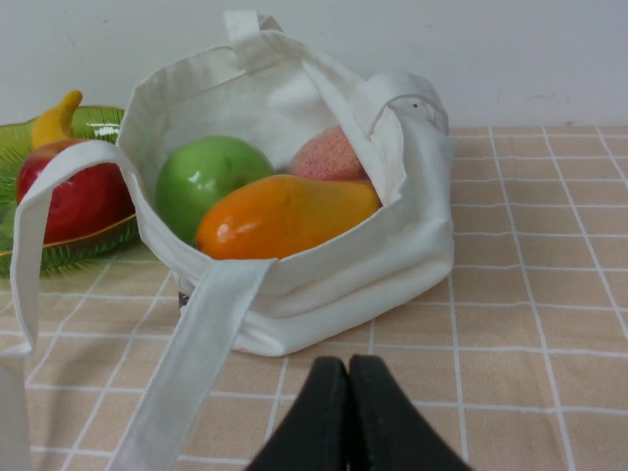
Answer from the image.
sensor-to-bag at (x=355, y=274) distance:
314 millimeters.
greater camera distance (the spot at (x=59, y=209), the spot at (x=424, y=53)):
The spot at (x=424, y=53).
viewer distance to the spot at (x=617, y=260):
398 millimeters.
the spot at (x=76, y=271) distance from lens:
431 millimeters.
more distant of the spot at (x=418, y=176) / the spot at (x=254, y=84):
The spot at (x=254, y=84).
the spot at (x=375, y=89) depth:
369 millimeters.
